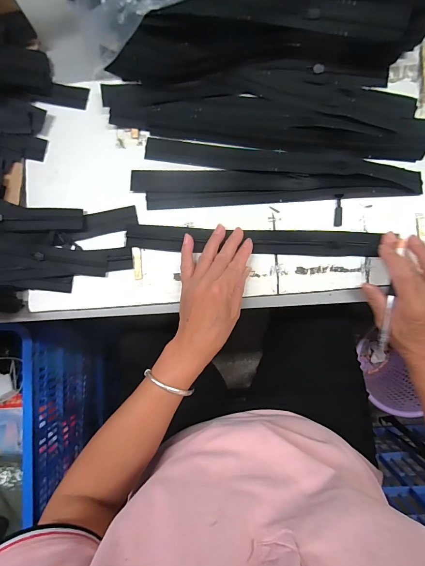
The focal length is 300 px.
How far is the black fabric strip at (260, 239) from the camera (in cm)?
39.5
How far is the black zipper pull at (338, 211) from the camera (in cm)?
38.8
